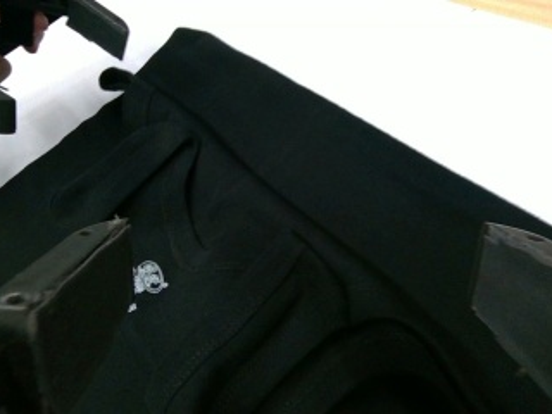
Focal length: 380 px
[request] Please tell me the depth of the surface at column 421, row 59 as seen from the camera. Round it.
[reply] Its depth is about 25 centimeters.
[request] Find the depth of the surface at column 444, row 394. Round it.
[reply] The depth is 15 centimeters.
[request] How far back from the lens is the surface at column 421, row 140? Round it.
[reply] Depth: 22 centimeters.
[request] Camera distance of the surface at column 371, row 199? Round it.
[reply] The depth is 20 centimeters.
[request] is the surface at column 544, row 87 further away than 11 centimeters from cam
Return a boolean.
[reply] True
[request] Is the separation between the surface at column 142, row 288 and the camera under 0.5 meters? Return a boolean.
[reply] True
